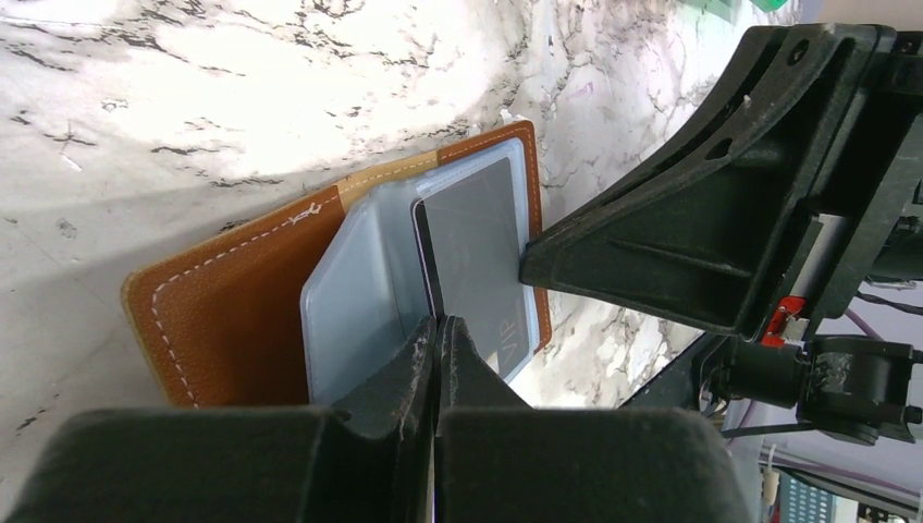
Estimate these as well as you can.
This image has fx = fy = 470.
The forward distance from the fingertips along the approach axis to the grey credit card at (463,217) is 1 inch.
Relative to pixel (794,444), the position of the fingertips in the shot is higher.
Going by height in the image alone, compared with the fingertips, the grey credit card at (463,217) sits higher.
